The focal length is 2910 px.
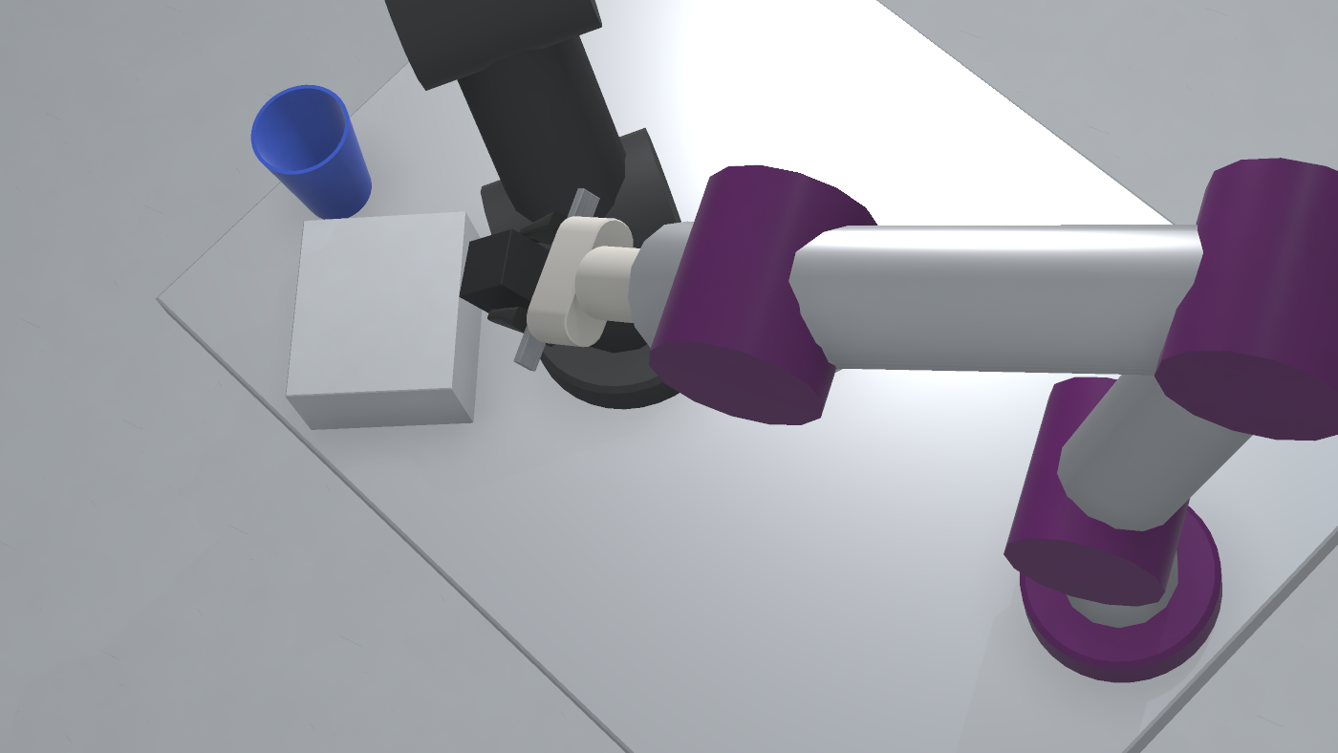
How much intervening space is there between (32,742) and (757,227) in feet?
4.679

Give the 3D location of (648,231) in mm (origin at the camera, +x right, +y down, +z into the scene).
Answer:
(-14, -95, 1910)

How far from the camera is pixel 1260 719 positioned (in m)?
2.522

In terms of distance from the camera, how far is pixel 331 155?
6.836ft

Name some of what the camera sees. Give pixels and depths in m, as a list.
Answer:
- cup [312, 150]: 2.171 m

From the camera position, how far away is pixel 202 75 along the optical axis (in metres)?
3.024

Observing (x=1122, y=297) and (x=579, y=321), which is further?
(x=579, y=321)

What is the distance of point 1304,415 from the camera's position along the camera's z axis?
1443 mm

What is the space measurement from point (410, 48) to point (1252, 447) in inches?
24.75

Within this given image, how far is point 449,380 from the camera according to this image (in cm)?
202.6

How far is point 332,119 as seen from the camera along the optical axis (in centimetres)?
214.0

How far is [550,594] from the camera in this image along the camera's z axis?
2011 mm

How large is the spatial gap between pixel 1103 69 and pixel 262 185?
85.2 centimetres

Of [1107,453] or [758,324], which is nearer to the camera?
[758,324]

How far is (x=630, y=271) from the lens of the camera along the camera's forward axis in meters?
1.639

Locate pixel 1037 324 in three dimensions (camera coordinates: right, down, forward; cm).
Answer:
(18.8, -2.7, 147.9)

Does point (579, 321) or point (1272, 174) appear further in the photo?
point (579, 321)

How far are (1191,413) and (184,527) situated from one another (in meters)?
1.519
